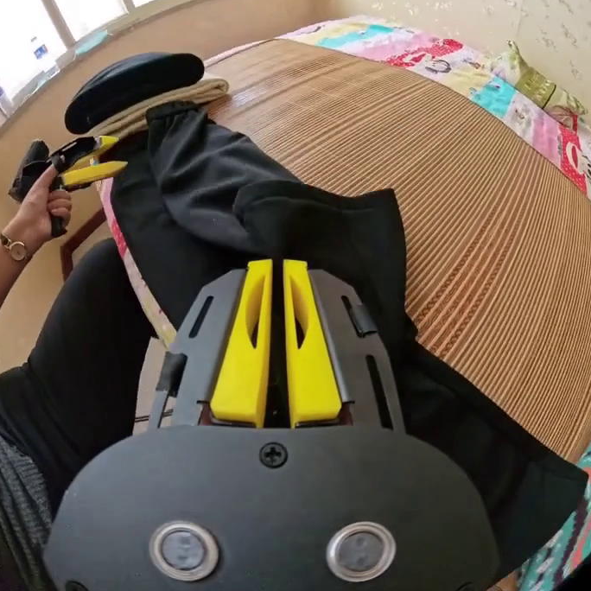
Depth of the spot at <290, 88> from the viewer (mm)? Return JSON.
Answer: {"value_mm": 553}
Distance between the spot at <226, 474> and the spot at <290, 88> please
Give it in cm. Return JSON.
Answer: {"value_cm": 82.1}
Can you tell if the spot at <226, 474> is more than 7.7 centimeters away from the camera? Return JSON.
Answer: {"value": false}
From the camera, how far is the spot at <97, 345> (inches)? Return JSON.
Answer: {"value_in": 14.1}
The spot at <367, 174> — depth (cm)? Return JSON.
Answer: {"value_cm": 41.0}
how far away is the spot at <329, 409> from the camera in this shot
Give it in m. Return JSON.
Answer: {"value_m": 0.064}
